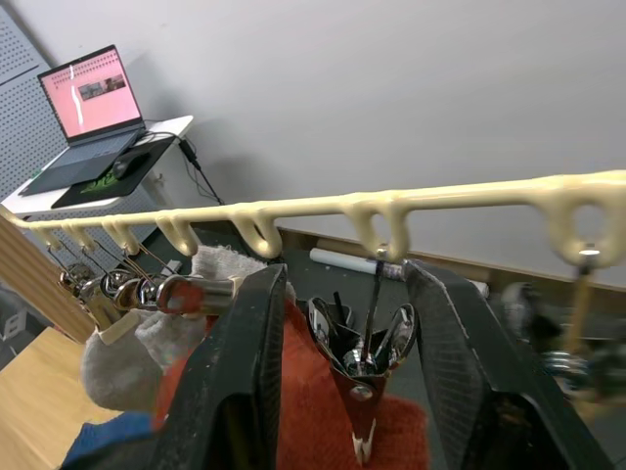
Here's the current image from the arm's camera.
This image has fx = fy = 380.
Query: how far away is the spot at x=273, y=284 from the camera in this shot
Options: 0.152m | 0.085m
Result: 0.085m
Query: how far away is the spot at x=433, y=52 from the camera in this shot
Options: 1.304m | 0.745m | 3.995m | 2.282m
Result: 0.745m
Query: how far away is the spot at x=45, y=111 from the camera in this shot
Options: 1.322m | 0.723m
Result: 1.322m
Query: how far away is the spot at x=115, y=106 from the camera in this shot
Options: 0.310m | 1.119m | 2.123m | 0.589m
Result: 1.119m
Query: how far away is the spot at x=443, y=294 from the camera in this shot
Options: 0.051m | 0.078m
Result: 0.078m
